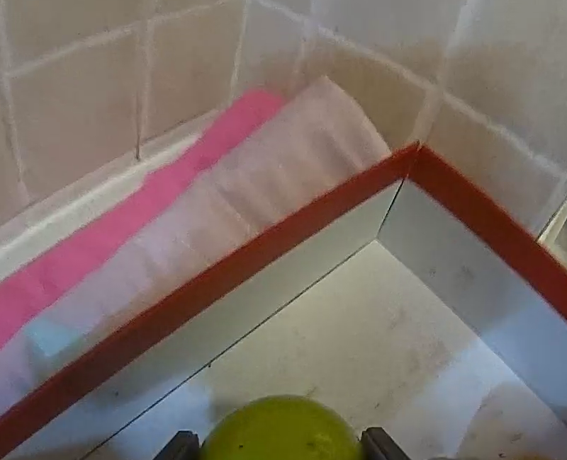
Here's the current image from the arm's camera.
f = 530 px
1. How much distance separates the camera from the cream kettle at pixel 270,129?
I can't answer that: there isn't a cream kettle in the photo.
2. Could you estimate how far the red-rimmed white box at pixel 205,284 is from the camera?
17.1 cm
